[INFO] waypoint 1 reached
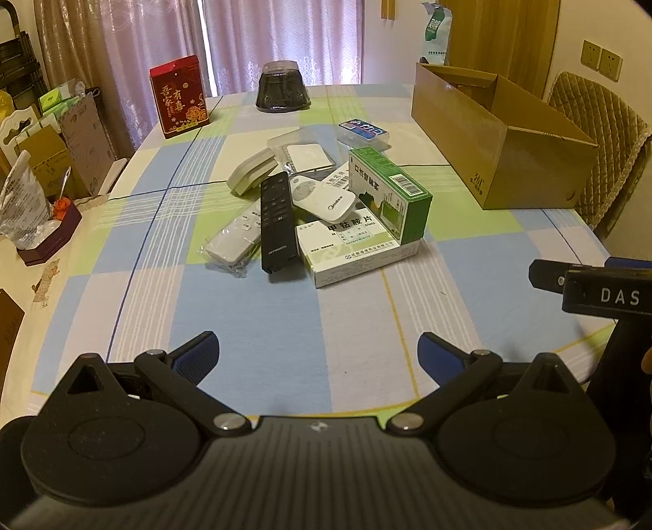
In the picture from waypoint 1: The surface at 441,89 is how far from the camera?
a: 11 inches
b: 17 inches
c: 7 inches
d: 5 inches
b

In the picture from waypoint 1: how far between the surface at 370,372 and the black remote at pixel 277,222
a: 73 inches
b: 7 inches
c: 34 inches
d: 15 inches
b

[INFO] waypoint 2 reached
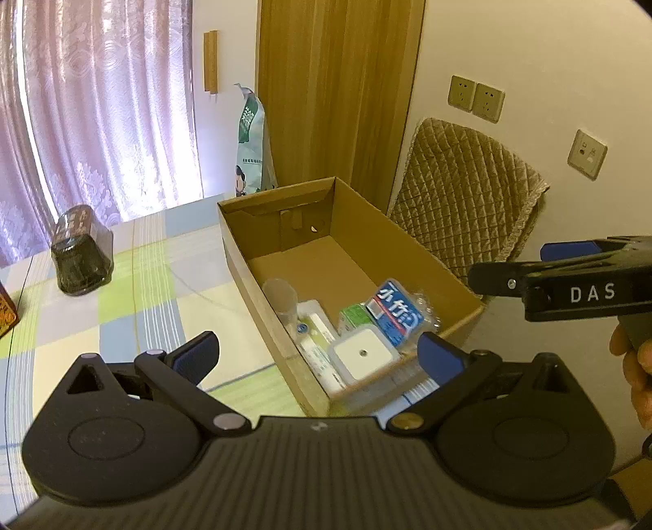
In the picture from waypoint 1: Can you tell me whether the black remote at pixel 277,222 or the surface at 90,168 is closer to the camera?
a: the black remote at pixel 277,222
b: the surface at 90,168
a

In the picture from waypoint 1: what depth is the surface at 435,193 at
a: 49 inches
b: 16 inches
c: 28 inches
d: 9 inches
b

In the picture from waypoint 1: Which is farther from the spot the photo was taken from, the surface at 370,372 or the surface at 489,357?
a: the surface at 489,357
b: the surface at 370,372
b

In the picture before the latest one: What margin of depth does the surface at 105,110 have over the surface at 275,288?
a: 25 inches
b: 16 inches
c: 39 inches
c

